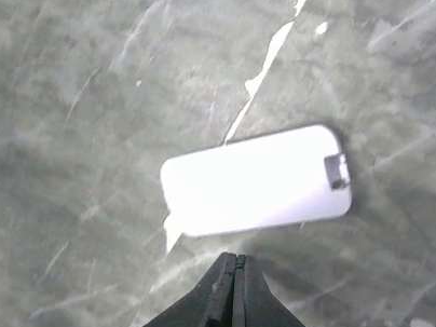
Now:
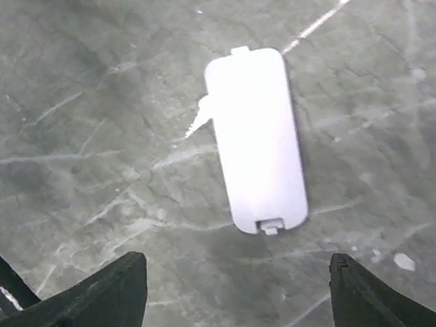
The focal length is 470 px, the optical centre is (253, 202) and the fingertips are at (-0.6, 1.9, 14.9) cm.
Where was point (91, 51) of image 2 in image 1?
[61, 206]
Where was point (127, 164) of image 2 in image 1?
[128, 293]
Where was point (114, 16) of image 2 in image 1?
[67, 171]
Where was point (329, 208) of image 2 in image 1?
[322, 292]
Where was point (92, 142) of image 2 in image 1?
[93, 282]
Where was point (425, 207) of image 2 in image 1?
[422, 268]
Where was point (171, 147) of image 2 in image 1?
[156, 270]
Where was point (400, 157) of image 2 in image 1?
[374, 224]
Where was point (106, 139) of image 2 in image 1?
[103, 276]
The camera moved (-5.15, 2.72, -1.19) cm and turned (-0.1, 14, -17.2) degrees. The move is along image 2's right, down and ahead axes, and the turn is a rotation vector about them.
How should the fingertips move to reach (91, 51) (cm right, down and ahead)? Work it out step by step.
Match in image 1: (61, 206)
Lens distortion: small
Without the rotation = (61, 206) rotated by (0.1, -14, 17.2) degrees = (-80, 122)
Parallax in x = -80 − 91 = -171 px
Pixels from centre = -80 − 253 = -333 px
Depth = (focal length × move right − pixels from centre × move ahead) ÷ parallax = (470 × (-5.15) − (-333) × (-1.19)) ÷ (-171) = (-2420.5 − 396.27) ÷ (-171) = -2816.77 ÷ (-171) = 16.5 cm
Right of the camera = (x − centre x) × depth ÷ focal length = (91 − 253) × 16.5 ÷ 470 = -5.7 cm
Down from the camera = (y − centre y) × depth ÷ focal length = (51 − 202) × 16.5 ÷ 470 = -5.3 cm
Offset = (right, down, depth) − fingertips = (-5.7, -5.3, 16.5) − (-0.6, 1.9, 14.9) = (-5.1, -7.2, 1.6) cm
Between the fingers? no
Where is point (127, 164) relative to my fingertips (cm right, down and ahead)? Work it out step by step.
Match in image 1: (128, 293)
Lens distortion: small
Without the rotation = (128, 293) rotated by (0.1, -14, 17.2) degrees = (-29, 238)
Parallax in x = -29 − 127 = -156 px
Pixels from centre = -29 − 253 = -282 px
Depth = (focal length × move right − pixels from centre × move ahead) ÷ parallax = (470 × (-5.15) − (-282) × (-1.19)) ÷ (-156) = (-2420.5 − 335.58) ÷ (-156) = -2756.08 ÷ (-156) = 17.7 cm
Right of the camera = (x − centre x) × depth ÷ focal length = (127 − 253) × 17.7 ÷ 470 = -4.7 cm
Down from the camera = (y − centre y) × depth ÷ focal length = (164 − 202) × 17.7 ÷ 470 = -1.4 cm
Offset = (right, down, depth) − fingertips = (-4.7, -1.4, 17.7) − (-0.6, 1.9, 14.9) = (-4.1, -3.3, 2.8) cm
Between the fingers? no
